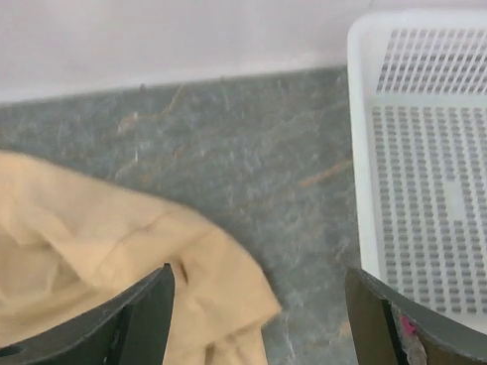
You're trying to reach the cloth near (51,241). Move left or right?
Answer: Left, no doubt.
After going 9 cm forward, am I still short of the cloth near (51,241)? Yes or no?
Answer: yes
